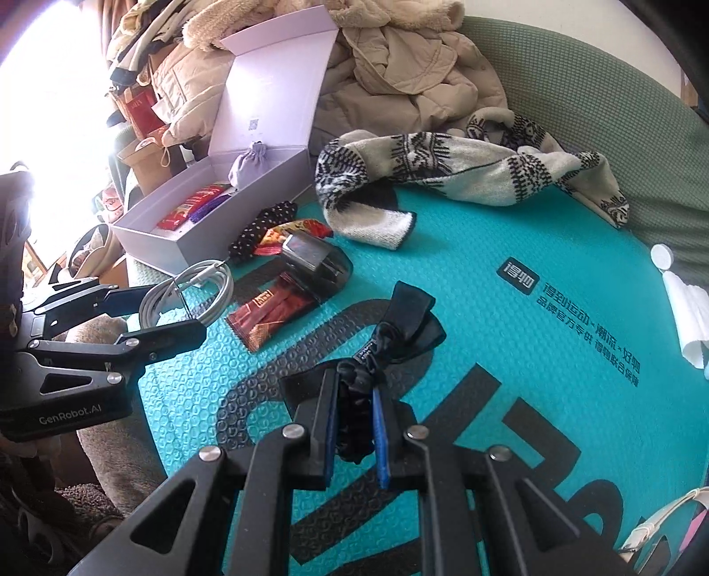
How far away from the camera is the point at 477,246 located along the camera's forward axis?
0.834 ft

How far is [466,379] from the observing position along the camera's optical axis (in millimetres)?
172

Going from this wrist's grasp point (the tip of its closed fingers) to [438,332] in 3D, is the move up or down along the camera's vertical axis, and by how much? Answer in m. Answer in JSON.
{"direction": "up", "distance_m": 0.024}

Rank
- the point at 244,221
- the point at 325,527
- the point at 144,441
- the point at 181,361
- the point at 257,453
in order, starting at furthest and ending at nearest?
the point at 244,221 → the point at 181,361 → the point at 144,441 → the point at 325,527 → the point at 257,453

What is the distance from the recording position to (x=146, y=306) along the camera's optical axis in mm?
149

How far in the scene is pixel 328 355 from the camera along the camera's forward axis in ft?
0.639

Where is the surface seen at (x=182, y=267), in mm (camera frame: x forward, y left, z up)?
(234, 170, 39)

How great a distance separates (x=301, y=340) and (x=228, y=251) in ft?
0.463

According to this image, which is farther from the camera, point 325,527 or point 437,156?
point 437,156

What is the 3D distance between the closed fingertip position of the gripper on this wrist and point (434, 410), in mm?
68

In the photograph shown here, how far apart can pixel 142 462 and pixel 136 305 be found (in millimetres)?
120

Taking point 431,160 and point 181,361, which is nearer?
point 181,361

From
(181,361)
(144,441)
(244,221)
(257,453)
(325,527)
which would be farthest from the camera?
(244,221)

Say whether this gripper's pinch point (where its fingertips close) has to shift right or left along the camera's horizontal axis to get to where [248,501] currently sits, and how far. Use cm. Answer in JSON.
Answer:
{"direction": "left", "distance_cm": 2.5}

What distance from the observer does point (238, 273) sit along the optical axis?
0.836 feet

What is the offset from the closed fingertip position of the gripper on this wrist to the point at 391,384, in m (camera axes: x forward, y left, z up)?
(0.048, -0.025, -0.016)

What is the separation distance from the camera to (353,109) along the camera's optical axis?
395 millimetres

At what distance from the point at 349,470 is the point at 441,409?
0.231ft

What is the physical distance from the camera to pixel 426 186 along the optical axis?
12.11 inches

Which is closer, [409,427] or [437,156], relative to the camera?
[409,427]

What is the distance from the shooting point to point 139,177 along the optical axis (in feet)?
1.297

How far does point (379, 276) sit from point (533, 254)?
0.175 metres

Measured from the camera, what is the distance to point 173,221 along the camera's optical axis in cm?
34.0

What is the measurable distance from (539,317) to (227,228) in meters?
0.311

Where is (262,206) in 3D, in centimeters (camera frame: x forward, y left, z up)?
(29.3, 10.5, 11.8)

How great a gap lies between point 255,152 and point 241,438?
14.42 inches

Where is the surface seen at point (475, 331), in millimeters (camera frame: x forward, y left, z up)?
(196, -96, -19)
